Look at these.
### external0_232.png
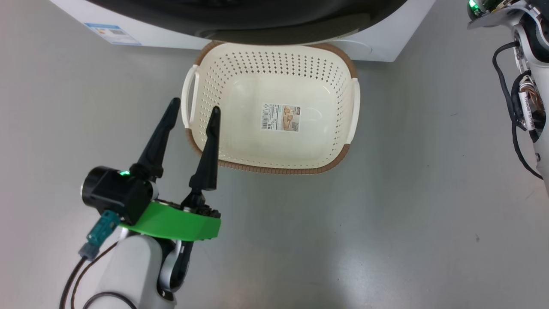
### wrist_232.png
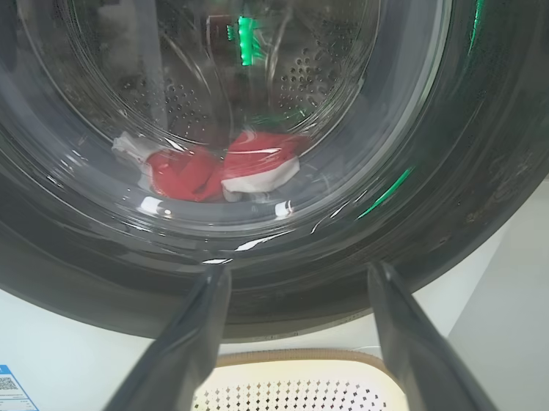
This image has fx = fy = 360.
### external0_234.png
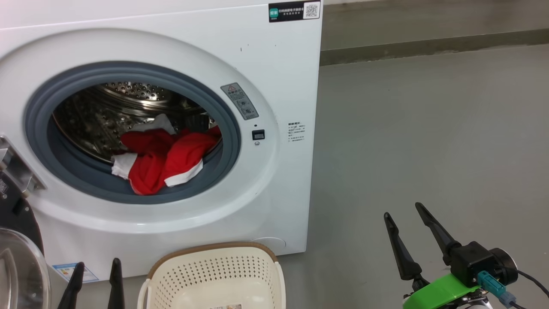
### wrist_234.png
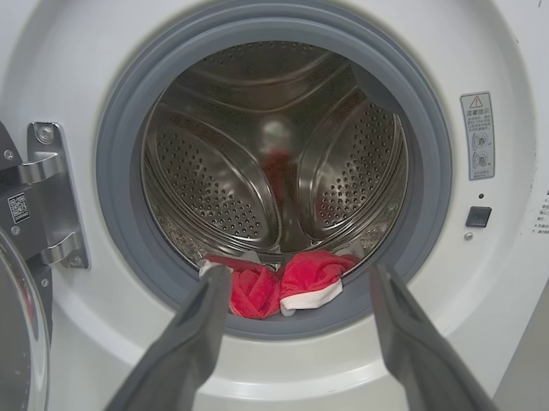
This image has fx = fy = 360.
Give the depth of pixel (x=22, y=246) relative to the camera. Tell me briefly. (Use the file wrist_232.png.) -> Around 27.2 centimeters.
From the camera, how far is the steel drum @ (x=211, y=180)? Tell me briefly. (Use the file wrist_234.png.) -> 68.8 centimeters or so.
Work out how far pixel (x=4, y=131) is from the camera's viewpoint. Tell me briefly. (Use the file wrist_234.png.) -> 26.4 centimeters from the camera.
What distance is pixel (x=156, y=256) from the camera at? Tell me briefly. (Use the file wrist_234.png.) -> About 37.7 centimeters from the camera.
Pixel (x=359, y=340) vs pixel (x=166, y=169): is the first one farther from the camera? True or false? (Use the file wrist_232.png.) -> True.
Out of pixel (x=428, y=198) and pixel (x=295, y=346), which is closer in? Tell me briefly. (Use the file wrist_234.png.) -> Pixel (x=428, y=198) sits closer.
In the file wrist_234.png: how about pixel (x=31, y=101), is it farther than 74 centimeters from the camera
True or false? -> False.
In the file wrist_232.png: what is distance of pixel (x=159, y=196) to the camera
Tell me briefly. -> Approximately 32.4 centimeters.
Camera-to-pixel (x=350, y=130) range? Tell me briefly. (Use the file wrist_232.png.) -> It's 32.1 centimeters away.
